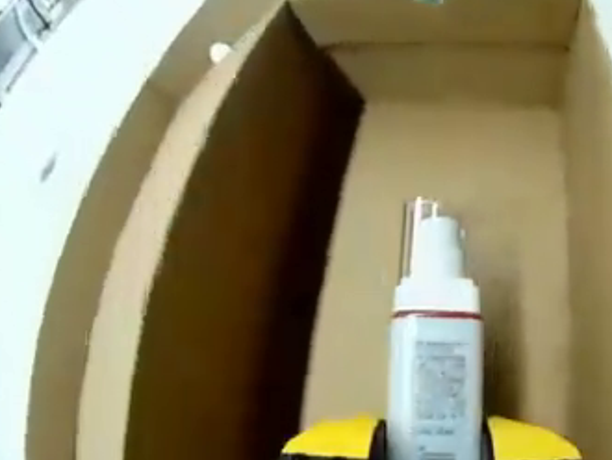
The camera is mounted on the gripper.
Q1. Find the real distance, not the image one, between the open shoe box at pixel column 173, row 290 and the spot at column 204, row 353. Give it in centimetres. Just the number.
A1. 3.0

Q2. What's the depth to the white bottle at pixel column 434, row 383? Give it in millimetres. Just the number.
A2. 96

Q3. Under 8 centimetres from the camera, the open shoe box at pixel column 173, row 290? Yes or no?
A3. no

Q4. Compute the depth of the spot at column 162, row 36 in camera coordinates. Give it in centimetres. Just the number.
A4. 43.2

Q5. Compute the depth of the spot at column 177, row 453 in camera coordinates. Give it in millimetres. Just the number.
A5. 128

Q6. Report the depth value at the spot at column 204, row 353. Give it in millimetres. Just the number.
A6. 150

